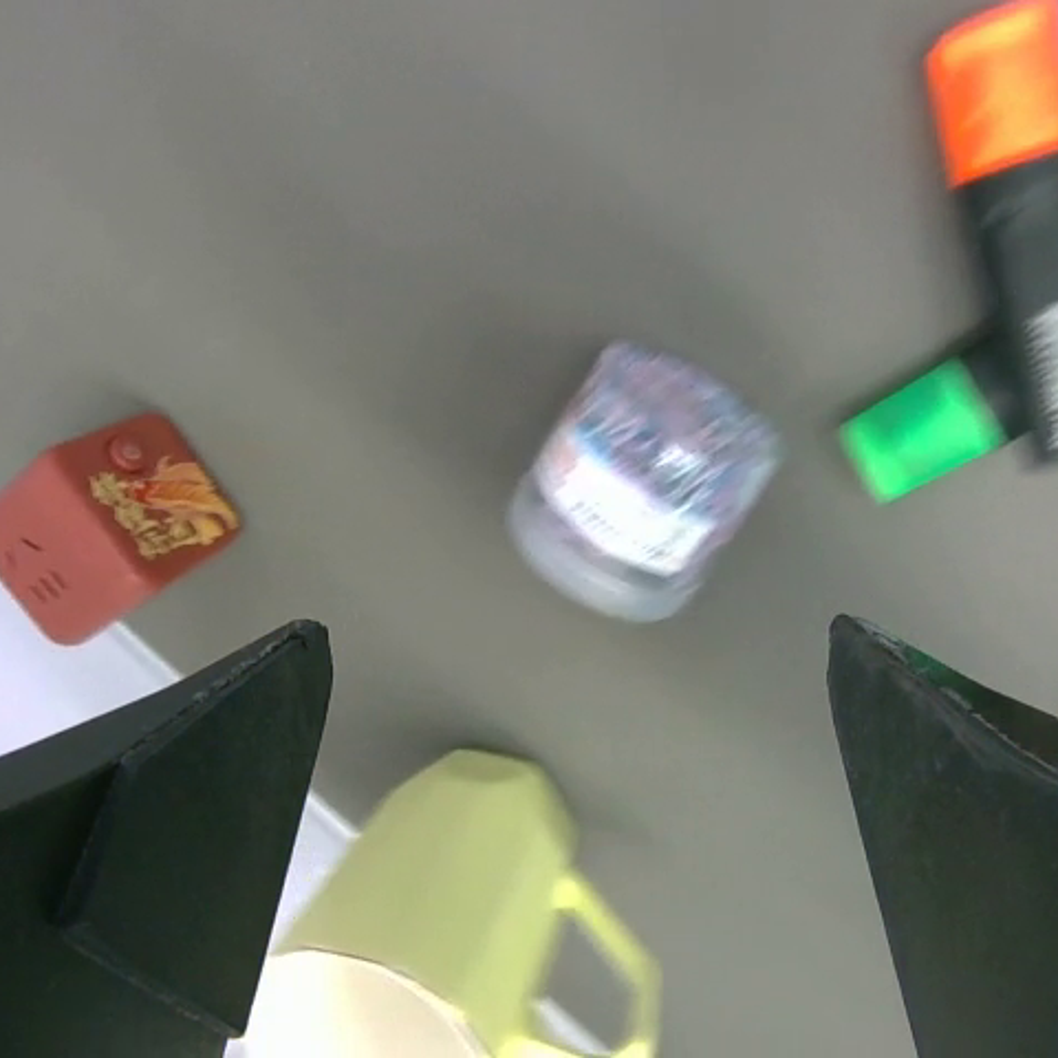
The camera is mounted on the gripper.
**Which would the camera see as farther away: the red cube at (102, 523) or the green highlighter at (929, 430)?
[a] the red cube [b] the green highlighter**
[a]

**How wide does the hand have to open to take the red cube at (102, 523)?
[a] 162 mm [b] 52 mm [c] 111 mm [d] 76 mm**
[d]

**Give the depth of the orange highlighter at (1021, 199) relative to the camera.
[a] 197 mm [b] 52 mm [c] 101 mm**
[a]

